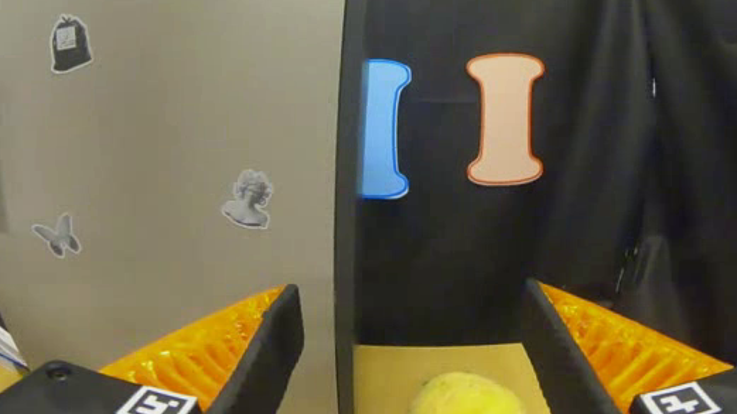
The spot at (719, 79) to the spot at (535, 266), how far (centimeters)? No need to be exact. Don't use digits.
sixty-one centimetres

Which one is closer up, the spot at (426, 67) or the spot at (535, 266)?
the spot at (426, 67)

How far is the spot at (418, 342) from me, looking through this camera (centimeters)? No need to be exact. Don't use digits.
one hundred four centimetres

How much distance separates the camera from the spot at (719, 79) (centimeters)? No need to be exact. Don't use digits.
sixty centimetres

